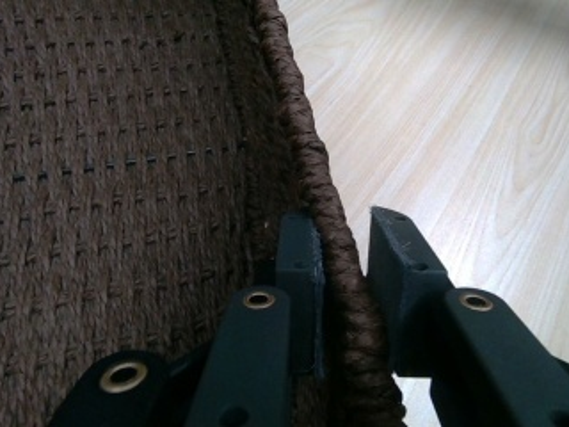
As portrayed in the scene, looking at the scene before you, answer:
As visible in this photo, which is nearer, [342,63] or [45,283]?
[45,283]

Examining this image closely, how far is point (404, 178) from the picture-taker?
0.828 feet

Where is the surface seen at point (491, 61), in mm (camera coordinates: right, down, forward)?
(178, -131, 318)

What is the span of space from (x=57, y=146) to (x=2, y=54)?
2.95 inches

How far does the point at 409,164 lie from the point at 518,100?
12.6 cm

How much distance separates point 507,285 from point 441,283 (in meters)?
0.182

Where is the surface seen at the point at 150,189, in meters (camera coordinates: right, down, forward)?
(-0.070, -0.013, 0.208)

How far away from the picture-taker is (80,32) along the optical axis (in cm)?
24.8

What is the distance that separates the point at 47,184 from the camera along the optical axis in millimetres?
204

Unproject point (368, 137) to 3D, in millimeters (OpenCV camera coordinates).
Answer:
(59, -53, 266)

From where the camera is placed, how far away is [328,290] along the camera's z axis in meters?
0.091

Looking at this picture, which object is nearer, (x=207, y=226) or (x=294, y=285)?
(x=294, y=285)

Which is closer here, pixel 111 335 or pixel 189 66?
pixel 111 335

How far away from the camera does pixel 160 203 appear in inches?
8.08

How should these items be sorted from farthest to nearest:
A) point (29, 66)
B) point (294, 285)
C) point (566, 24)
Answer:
point (566, 24) → point (29, 66) → point (294, 285)

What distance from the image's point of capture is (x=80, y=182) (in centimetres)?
20.6

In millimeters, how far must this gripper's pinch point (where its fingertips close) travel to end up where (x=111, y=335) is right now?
124

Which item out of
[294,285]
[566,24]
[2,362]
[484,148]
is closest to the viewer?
[294,285]

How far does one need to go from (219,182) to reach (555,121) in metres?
0.269

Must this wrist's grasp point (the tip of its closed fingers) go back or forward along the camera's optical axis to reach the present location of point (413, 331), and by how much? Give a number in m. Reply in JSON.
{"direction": "back", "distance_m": 0.035}

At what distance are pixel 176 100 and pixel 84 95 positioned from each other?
5.1 centimetres

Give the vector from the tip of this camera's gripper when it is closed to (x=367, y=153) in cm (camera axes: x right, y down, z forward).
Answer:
(3.9, -4.8, 14.7)

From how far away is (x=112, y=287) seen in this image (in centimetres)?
18.6

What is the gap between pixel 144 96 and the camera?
0.232 m

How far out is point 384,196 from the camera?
244 millimetres

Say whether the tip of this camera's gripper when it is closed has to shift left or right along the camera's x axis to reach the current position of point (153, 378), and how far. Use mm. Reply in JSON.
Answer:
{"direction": "left", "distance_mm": 37}

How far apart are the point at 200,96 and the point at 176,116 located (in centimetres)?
2.0
